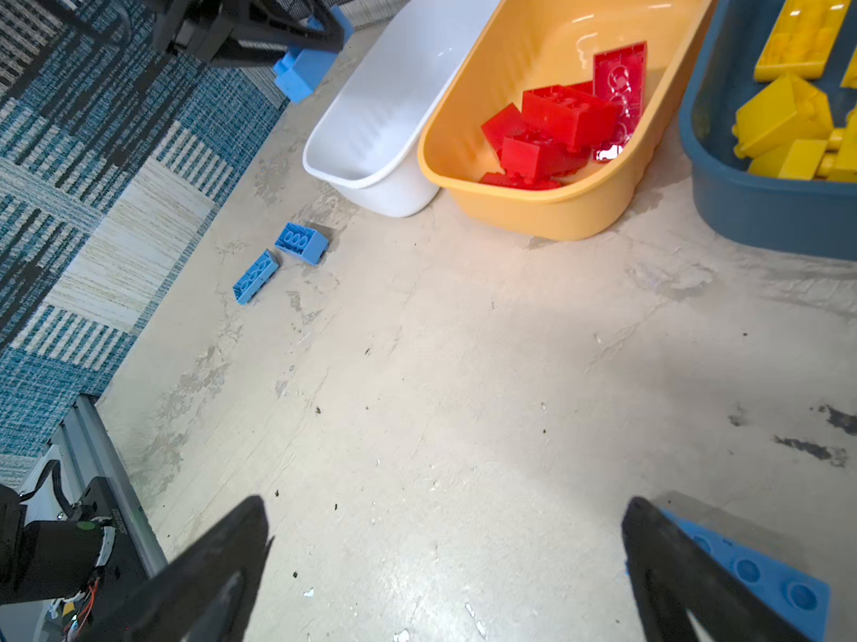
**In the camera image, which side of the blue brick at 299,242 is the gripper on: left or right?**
Right

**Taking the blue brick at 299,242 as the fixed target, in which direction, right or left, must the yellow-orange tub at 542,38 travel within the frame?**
Left

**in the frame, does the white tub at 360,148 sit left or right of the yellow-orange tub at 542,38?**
Left

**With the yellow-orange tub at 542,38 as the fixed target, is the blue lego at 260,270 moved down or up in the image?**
Up

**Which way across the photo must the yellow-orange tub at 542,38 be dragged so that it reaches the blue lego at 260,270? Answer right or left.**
Left

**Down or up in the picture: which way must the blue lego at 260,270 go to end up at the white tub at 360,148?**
Up

